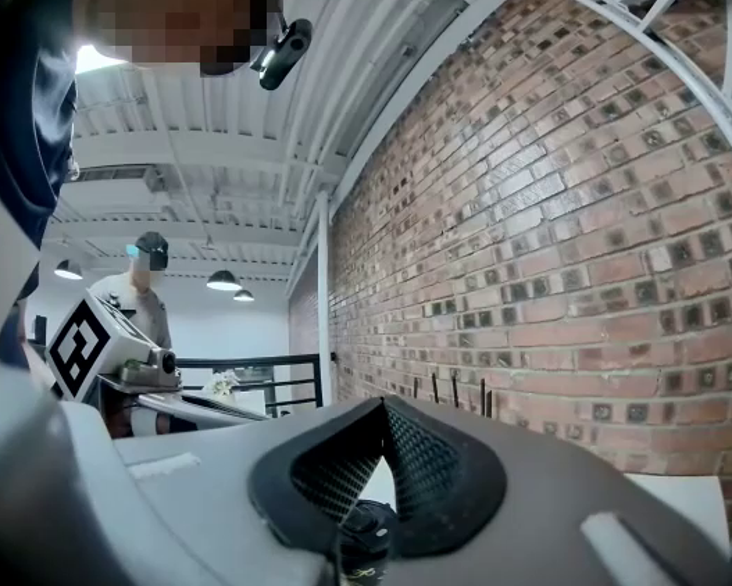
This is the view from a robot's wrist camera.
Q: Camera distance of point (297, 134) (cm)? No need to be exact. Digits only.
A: 127
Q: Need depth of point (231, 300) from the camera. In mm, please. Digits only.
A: 4042
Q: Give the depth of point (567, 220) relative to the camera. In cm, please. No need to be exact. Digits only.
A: 34
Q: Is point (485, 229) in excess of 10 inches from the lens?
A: yes
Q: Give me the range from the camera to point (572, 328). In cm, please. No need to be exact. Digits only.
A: 33
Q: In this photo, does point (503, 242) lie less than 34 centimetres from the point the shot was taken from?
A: no
